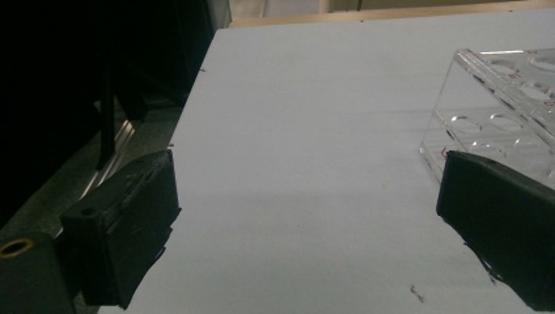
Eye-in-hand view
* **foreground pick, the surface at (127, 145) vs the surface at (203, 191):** surface at (203, 191)
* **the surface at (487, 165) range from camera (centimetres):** 7.8
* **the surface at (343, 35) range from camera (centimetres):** 35.4
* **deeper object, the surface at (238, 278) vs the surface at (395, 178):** surface at (395, 178)
